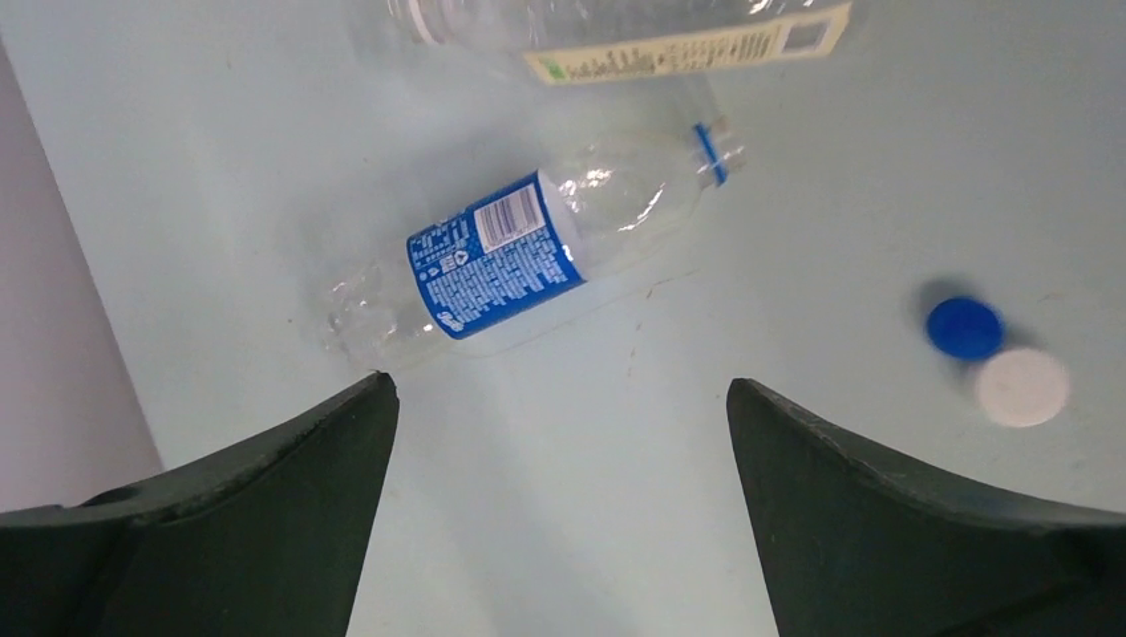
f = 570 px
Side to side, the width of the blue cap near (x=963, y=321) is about 35 mm.
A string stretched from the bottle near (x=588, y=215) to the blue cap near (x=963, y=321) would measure 187 mm.
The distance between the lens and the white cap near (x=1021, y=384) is 269 mm.
